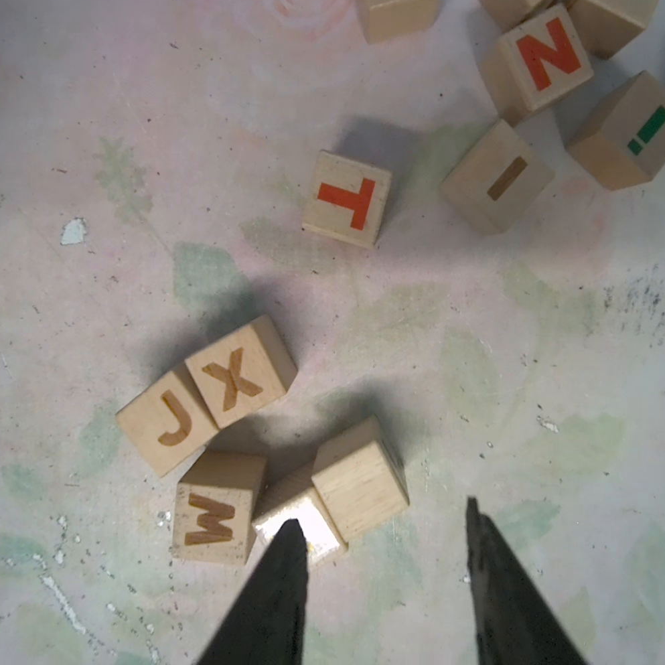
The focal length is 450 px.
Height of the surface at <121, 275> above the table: 0.000 meters.
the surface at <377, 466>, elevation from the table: 0.030 meters.
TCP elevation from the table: 0.113 meters.
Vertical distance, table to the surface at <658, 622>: 0.000 meters.
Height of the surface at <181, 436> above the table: 0.029 meters.
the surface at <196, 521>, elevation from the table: 0.029 meters.
